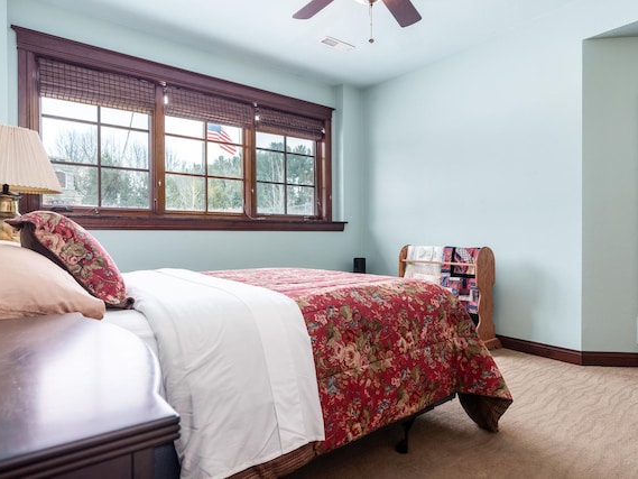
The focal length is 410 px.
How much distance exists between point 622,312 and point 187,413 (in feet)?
10.4

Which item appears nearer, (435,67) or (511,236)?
(511,236)

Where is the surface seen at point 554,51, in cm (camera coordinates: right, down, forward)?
(184, -147, 310)

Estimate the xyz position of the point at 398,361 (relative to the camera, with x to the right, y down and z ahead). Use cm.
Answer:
(32, 49, 161)

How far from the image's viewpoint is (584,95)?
9.65ft

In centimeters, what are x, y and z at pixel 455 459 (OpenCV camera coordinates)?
(56, 90, 165)

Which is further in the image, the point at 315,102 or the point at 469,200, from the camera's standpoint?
the point at 315,102

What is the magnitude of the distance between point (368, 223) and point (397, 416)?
325 cm

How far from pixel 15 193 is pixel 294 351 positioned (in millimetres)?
2135

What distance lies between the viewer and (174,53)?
354 cm

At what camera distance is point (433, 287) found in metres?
1.90

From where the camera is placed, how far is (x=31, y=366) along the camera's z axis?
1.75ft

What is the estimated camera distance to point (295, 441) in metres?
1.21

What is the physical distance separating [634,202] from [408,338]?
7.88 ft

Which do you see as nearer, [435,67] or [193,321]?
[193,321]

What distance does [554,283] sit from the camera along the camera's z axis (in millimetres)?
3104

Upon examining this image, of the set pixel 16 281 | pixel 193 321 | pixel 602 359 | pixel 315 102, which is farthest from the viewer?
pixel 315 102

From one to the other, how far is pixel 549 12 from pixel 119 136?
140 inches

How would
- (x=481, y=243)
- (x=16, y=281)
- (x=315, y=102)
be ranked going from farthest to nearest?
(x=315, y=102), (x=481, y=243), (x=16, y=281)

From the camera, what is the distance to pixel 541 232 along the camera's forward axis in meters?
3.18

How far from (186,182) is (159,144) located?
1.27 feet

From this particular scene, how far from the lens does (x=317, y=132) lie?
4.57 m

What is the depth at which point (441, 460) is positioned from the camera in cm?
164
